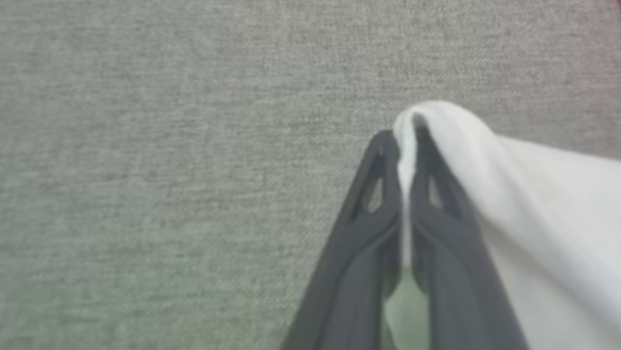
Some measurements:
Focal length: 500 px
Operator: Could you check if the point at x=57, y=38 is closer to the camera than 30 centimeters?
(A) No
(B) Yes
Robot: B
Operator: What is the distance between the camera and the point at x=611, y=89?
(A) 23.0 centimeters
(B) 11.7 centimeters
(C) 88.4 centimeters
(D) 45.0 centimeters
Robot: B
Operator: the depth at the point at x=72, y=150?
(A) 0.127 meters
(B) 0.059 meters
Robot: A
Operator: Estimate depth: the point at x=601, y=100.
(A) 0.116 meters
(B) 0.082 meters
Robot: A
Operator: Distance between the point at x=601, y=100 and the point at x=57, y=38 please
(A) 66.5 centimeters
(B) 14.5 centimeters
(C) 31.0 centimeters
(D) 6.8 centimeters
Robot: B
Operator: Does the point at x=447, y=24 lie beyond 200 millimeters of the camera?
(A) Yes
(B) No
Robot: B
